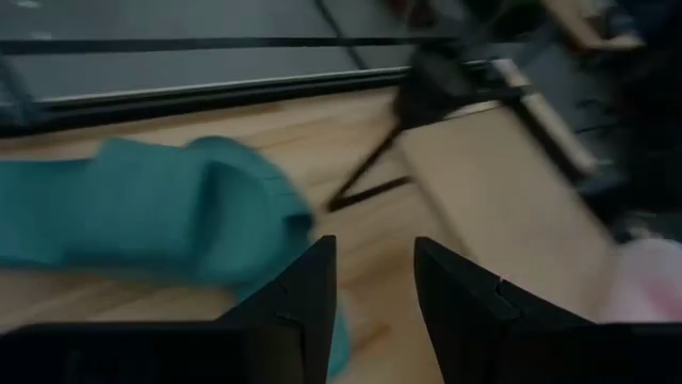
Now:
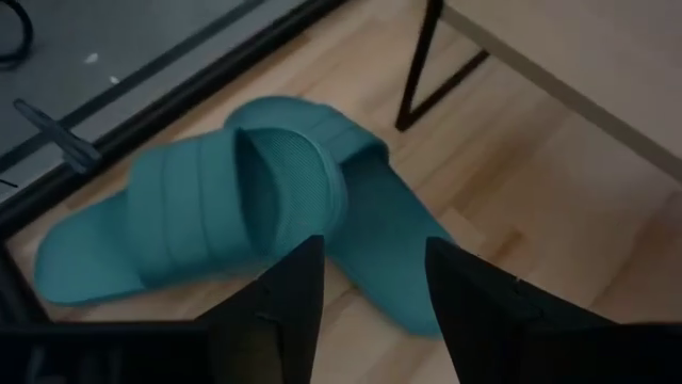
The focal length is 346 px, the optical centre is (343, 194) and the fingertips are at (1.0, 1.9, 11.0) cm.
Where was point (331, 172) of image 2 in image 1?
[275, 223]
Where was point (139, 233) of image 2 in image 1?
[89, 210]
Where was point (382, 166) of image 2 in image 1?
[303, 234]
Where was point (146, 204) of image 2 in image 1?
[106, 187]
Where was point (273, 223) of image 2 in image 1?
[211, 245]
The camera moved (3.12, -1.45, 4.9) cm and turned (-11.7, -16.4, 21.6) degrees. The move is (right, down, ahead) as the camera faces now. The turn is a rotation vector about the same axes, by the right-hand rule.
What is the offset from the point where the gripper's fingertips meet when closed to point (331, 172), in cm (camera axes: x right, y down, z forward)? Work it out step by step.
Same point in image 1: (275, 223)
Lens distortion: small
Without the rotation = (275, 223) rotated by (11.7, 16.4, -21.6) degrees = (375, 158)
Parallax in x = 375 - 331 = 44 px
Pixels from centre = 375 - 343 = 32 px
Depth = (focal length * move right - pixels from centre * move ahead) / parallax = (346 * 3.12 - 32 * 4.9) / 44 = (1079.52 - 156.8) / 44 = 922.72 / 44 = 21.0 cm
Right of the camera = (x - centre x) * depth / focal length = (331 - 343) * 21.0 / 346 = -0.7 cm
Down from the camera = (y - centre y) * depth / focal length = (172 - 194) * 21.0 / 346 = -1.3 cm
Offset = (right, down, depth) - fingertips = (-0.7, -1.3, 21.0) - (1.0, 1.9, 11.0) = (-1.7, -3.2, 10.0) cm
Is that point where the fingertips would close? no
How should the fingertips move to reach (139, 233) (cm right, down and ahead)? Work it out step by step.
Same point in image 1: (89, 210)
Lens distortion: small
Without the rotation = (89, 210) rotated by (11.7, 16.4, -21.6) degrees = (225, 205)
Parallax in x = 225 - 139 = 86 px
Pixels from centre = 225 - 343 = -118 px
Depth = (focal length * move right - pixels from centre * move ahead) / parallax = (346 * 3.12 - (-118) * 4.9) / 86 = (1079.52 - (-578.2)) / 86 = 1657.72 / 86 = 19.3 cm
Right of the camera = (x - centre x) * depth / focal length = (139 - 343) * 19.3 / 346 = -11.4 cm
Down from the camera = (y - centre y) * depth / focal length = (233 - 194) * 19.3 / 346 = 2.2 cm
Offset = (right, down, depth) - fingertips = (-11.4, 2.2, 19.3) - (1.0, 1.9, 11.0) = (-12.4, 0.3, 8.3) cm
Is that point where the fingertips would close? no
